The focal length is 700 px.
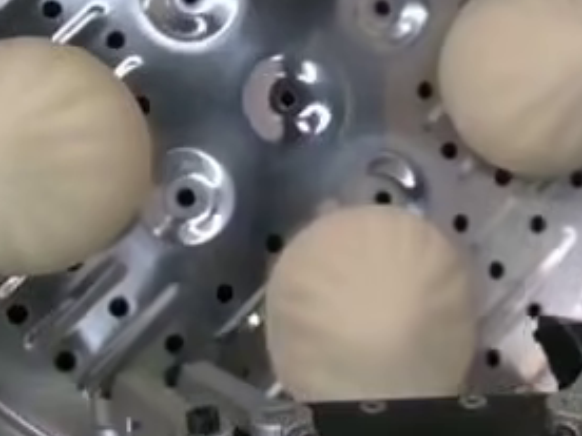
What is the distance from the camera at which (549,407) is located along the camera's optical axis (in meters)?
0.149

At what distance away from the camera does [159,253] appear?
0.257m

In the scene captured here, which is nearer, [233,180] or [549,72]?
[549,72]

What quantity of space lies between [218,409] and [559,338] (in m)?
0.102

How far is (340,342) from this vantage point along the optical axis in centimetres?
24.6

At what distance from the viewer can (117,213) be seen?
0.231 meters

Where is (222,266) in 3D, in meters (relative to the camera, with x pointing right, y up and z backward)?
(-0.024, -0.017, -0.258)

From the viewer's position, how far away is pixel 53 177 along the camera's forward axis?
0.215 meters

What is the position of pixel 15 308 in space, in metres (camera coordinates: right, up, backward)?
(-0.094, -0.031, -0.253)

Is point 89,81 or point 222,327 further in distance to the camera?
point 222,327

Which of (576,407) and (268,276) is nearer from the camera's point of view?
(576,407)

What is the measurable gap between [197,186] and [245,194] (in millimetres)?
18

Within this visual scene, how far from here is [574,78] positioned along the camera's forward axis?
21.5cm

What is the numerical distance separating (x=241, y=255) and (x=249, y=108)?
0.054 metres

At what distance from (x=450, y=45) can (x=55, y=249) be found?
0.486 feet

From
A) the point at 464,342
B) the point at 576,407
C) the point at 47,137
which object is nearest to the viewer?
the point at 576,407

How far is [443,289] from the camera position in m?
0.247

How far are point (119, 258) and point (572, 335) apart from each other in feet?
0.510

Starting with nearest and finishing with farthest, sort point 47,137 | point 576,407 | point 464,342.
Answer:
point 576,407 → point 47,137 → point 464,342

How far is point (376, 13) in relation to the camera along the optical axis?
0.257 metres

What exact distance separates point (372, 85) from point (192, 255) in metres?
0.091

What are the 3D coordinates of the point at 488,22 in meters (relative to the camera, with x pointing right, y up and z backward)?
(0.068, 0.067, -0.230)

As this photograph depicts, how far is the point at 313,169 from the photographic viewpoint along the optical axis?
0.850ft
